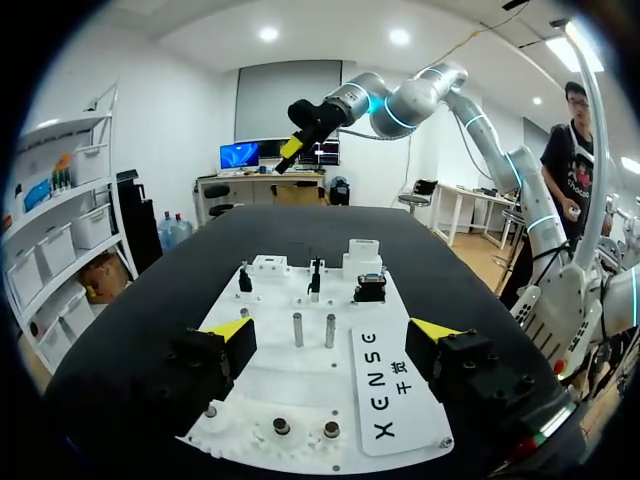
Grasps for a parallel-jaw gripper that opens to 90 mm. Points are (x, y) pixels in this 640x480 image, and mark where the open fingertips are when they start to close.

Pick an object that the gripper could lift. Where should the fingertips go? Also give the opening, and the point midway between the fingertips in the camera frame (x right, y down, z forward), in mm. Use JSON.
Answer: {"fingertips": [[234, 300], [256, 282]], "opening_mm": 48, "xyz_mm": [-110, 62, 257]}

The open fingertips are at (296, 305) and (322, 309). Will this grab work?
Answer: No

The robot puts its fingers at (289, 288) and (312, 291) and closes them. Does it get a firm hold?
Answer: No

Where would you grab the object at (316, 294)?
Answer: [[307, 283], [327, 284]]

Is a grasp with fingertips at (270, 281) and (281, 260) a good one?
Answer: Yes

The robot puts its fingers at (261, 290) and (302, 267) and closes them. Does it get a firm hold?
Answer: No

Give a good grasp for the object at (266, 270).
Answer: [[245, 278], [287, 260]]

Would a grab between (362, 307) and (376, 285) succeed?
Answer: Yes

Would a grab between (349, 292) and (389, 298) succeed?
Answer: Yes

